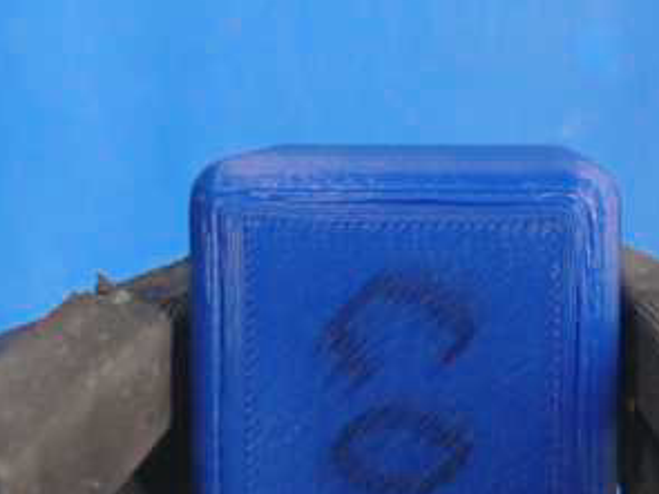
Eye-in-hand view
(1) Which of pixel column 577, row 30 and the blue block at column 405, row 369 is the camera farther from?
A) the blue block at column 405, row 369 B) pixel column 577, row 30
Solution: B) pixel column 577, row 30
(2) Quick one: depth of pixel column 657, row 314?
A) 130 mm B) 583 mm C) 275 mm
Solution: A) 130 mm
(3) How far back from the lens is pixel column 246, row 139?
A) 191 mm B) 359 mm C) 102 mm
Solution: B) 359 mm
(4) How far back from the lens is pixel column 532, row 412?
A) 200 mm B) 82 mm C) 311 mm D) 128 mm
Solution: D) 128 mm
(5) Estimate depth: pixel column 559, row 264.
A) 276 mm B) 127 mm C) 27 mm D) 58 mm
Solution: B) 127 mm
(6) What's the distance from my viewpoint to pixel column 287, row 119?
A) 359 mm B) 761 mm C) 170 mm D) 1612 mm
Solution: A) 359 mm
